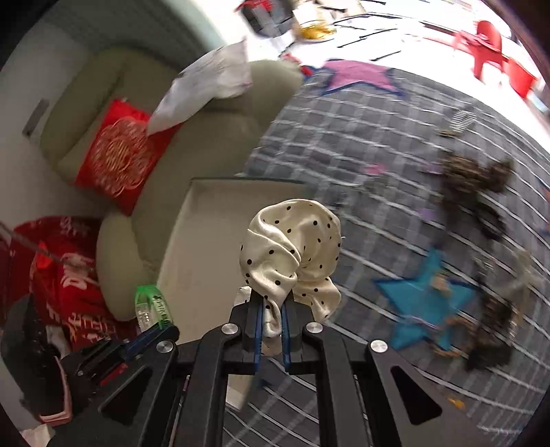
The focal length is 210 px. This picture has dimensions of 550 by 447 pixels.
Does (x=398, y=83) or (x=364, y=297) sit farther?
(x=398, y=83)

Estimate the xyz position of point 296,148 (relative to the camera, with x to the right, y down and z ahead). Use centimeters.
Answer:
(4.0, -12.9, 29.6)

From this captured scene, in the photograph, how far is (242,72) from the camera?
428 mm

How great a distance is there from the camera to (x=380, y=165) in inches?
9.30

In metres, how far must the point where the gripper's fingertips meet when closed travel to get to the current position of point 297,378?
0.15

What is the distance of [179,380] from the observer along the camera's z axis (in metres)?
0.06

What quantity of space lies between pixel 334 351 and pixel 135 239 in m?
0.71

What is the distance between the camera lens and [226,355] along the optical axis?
6.8cm

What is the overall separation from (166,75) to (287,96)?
656 millimetres

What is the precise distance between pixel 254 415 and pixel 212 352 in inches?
9.69

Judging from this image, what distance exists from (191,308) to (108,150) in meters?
0.74

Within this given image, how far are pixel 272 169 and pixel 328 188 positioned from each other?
91 millimetres

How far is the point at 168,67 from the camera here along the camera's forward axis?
671 mm

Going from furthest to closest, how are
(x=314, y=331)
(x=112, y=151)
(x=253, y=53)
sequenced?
(x=253, y=53) > (x=112, y=151) > (x=314, y=331)

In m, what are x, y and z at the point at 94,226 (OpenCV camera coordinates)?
(-1.099, -0.054, 0.988)

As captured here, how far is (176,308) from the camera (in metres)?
0.30

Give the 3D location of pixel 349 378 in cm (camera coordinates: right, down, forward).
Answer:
(2.4, 4.3, 5.0)

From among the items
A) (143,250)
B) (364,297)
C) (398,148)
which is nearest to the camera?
(364,297)

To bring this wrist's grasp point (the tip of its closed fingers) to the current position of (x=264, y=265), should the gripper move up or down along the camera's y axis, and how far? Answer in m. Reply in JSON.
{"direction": "up", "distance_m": 0.022}

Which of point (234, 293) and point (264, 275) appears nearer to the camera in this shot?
point (264, 275)

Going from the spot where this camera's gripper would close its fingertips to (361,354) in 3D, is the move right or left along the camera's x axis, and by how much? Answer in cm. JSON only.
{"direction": "right", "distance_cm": 3.3}

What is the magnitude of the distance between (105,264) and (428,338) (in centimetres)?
83.7

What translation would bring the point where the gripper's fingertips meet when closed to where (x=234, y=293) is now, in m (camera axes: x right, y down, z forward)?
(-0.046, 0.040, 0.138)

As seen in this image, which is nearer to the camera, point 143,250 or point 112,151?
point 143,250

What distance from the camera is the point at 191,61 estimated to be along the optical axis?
673 millimetres

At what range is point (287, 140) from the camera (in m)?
0.31

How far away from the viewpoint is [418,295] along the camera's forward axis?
0.591 ft
